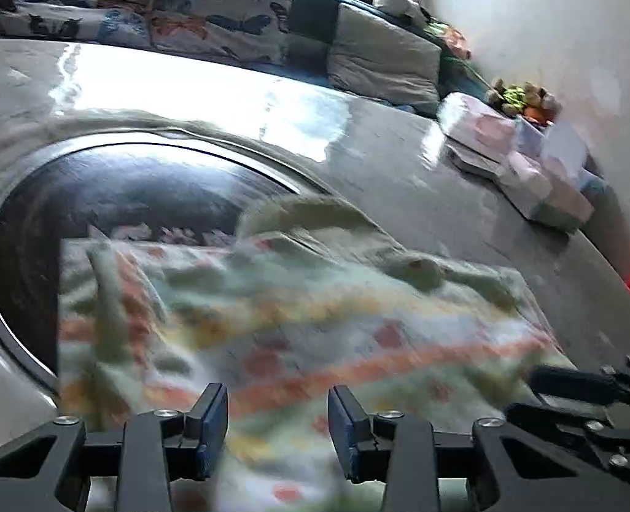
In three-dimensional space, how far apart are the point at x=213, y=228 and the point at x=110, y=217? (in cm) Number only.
6.3
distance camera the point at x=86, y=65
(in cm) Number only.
39.1
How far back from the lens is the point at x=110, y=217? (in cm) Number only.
24.3
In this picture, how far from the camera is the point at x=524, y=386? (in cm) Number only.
24.2
